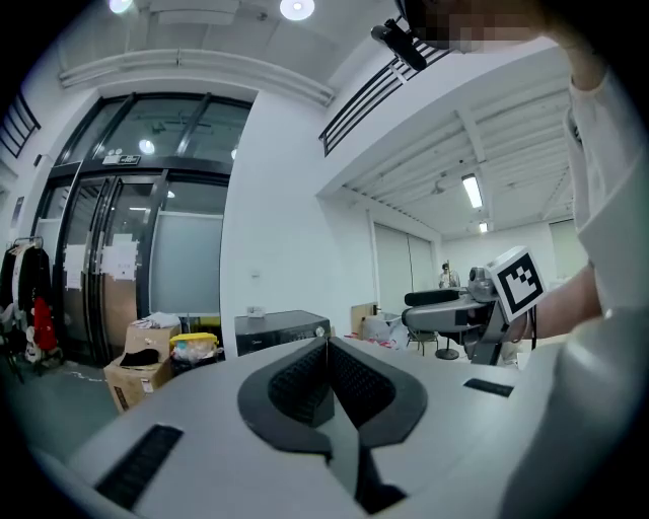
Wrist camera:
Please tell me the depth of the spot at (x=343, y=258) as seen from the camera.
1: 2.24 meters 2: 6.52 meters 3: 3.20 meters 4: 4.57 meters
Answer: 1: 2.24 meters
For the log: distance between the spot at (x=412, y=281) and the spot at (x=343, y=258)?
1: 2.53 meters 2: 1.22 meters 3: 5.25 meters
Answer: 1: 2.53 meters
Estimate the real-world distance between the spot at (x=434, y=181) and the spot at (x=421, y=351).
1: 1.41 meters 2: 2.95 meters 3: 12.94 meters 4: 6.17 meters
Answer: 2: 2.95 meters
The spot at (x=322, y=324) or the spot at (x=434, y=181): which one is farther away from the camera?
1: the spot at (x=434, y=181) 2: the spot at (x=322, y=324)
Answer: 1: the spot at (x=434, y=181)
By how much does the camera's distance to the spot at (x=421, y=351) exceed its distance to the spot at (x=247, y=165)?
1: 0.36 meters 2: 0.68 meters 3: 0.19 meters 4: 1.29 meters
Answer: 2: 0.68 meters
